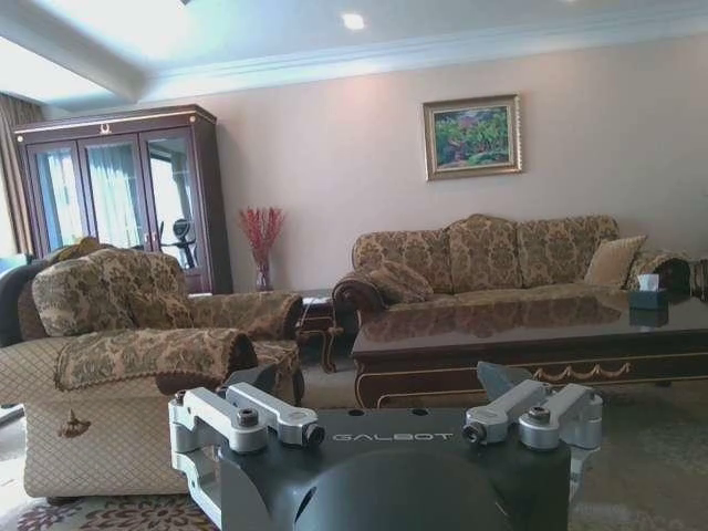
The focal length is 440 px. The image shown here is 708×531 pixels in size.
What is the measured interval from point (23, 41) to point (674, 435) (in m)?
4.11

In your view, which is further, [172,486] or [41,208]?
[41,208]

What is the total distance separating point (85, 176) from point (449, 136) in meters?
2.97

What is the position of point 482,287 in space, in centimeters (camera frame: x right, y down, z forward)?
(97.5, 11.4, 334.7)

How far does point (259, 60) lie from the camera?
3.65 metres

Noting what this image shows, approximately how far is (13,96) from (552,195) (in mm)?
4492

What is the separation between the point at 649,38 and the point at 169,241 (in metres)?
4.16

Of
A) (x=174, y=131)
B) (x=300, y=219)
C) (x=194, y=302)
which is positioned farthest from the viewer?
(x=300, y=219)

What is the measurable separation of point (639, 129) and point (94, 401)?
4.10 meters

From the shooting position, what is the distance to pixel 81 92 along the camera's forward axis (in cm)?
345.1

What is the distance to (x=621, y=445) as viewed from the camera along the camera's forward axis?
70.33 inches

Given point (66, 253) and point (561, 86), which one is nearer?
point (66, 253)

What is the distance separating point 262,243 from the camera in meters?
3.66

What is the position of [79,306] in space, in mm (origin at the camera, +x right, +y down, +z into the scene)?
(-1032, 129, 1612)

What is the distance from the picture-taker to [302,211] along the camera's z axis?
12.354 feet

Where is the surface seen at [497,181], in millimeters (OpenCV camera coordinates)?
(1175, -752, 3616)

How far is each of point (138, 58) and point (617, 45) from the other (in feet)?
12.52

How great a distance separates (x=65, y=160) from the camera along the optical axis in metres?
3.49

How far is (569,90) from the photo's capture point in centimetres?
350.3

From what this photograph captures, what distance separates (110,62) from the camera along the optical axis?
342.7 cm

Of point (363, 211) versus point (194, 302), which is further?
point (363, 211)

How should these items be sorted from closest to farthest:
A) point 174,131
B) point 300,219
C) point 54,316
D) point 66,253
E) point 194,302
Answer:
1. point 54,316
2. point 66,253
3. point 194,302
4. point 174,131
5. point 300,219

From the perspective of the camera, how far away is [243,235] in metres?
3.82
